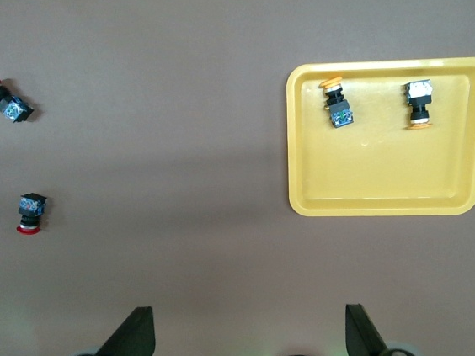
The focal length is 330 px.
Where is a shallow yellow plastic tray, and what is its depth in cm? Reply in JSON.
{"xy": [371, 166], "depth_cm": 59.4}
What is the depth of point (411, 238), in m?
0.62
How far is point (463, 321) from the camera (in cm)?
66.3
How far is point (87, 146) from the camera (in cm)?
62.3
